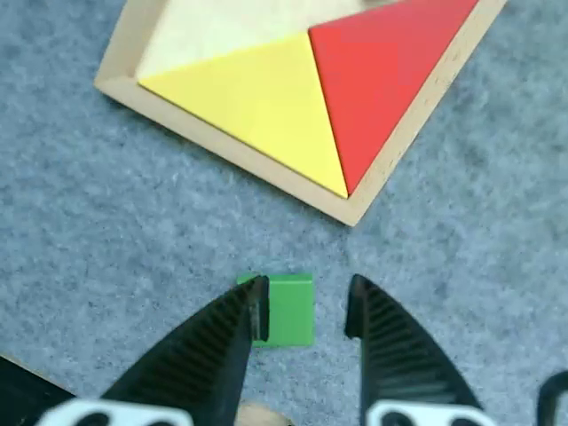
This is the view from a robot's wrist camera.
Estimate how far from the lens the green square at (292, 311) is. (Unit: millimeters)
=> about 181mm
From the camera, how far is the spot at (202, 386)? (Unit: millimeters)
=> about 81mm
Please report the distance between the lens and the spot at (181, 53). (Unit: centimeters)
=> about 15.6cm
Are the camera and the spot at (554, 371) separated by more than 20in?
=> no
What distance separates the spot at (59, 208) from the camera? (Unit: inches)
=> about 7.0in
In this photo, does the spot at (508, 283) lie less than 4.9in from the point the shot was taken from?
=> no
